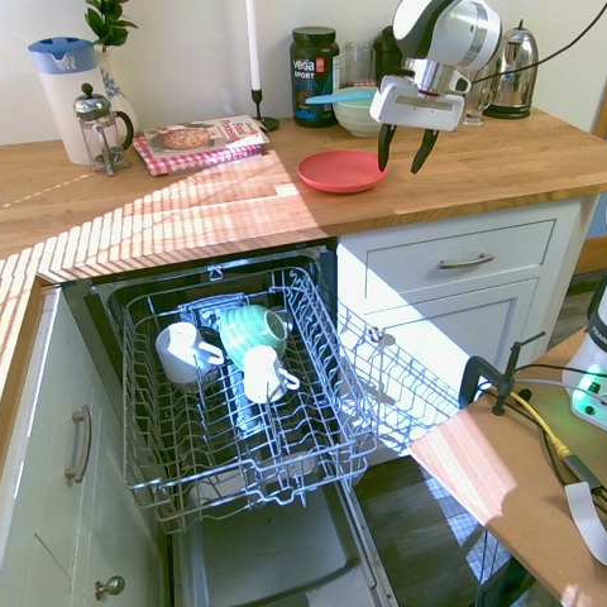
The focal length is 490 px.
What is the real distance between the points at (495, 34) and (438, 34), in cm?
10.0
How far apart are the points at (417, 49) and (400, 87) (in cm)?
12.3
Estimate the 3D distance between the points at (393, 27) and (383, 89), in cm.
12.3
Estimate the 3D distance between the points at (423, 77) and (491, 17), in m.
0.152
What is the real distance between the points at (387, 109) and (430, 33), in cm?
17.5
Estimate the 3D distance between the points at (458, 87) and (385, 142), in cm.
16.7
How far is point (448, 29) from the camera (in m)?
0.748
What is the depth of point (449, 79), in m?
0.897
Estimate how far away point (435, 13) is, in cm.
71.5
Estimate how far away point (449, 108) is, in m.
0.968
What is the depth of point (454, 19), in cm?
74.6
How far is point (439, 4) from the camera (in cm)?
70.2
